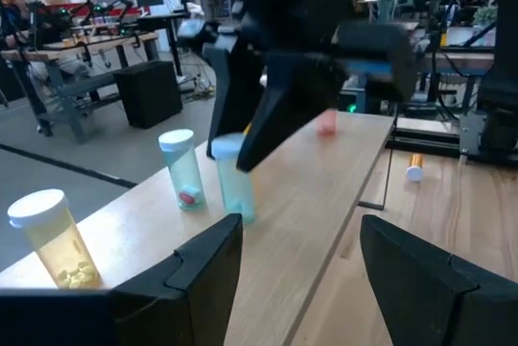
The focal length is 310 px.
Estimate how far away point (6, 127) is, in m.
3.586
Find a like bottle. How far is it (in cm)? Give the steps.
Location: (183, 168)
Opposite edges: (175, 130), (188, 209)
Size in the image = √((188 − 175)² + (209 − 130)²) = 80 px
Physical size ≈ 6.5 cm
Distance from the camera = focal length × physical size ÷ size in the image = 310 × 6.5 ÷ 80 = 25.2 cm
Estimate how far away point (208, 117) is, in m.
3.396
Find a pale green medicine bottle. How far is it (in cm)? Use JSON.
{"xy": [234, 187], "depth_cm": 22.8}
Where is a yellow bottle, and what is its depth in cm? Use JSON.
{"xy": [53, 239], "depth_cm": 16.9}
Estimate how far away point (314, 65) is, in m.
0.191
